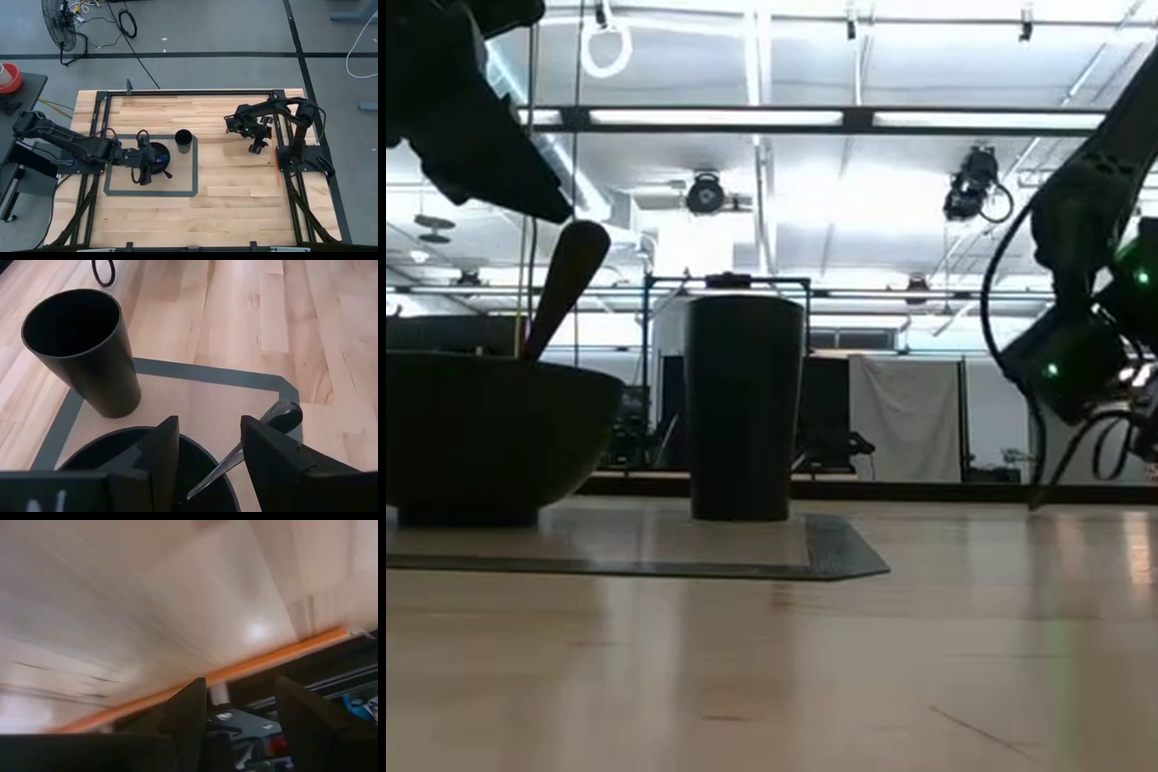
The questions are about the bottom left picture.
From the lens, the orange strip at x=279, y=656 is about 144 mm away.
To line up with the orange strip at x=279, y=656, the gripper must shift right.
